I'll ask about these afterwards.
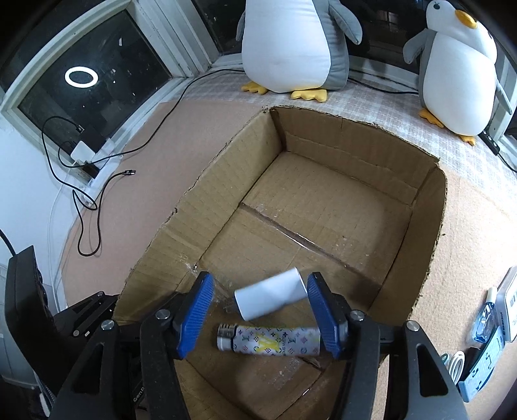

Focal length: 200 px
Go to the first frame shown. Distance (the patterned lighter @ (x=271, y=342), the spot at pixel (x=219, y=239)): 11.0 cm
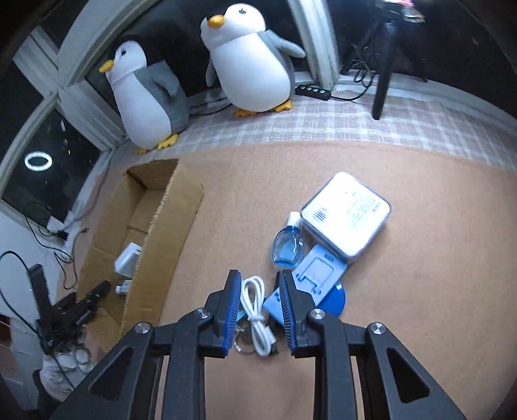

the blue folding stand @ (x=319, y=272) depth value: 16.4 cm
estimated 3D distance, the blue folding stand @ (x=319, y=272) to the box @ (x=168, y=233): 16.8 cm
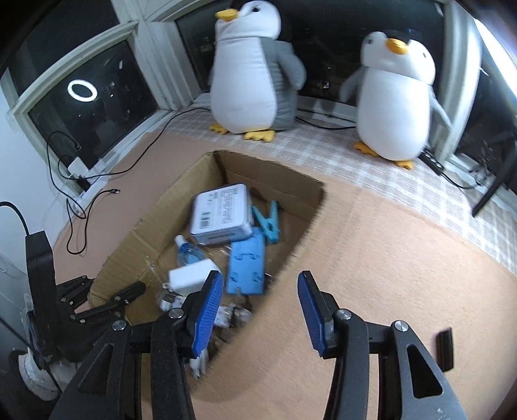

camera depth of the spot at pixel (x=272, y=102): 29.7 cm
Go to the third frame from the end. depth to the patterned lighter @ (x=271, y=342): 13.0 cm
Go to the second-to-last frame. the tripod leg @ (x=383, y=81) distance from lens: 18.6 cm
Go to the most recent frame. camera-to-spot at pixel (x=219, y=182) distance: 28.5 cm
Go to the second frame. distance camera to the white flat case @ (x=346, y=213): 17.0 cm
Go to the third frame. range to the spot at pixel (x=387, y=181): 24.7 cm
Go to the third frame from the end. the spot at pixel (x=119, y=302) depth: 13.3 cm
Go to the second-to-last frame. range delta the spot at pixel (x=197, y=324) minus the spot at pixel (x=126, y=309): -8.9 cm
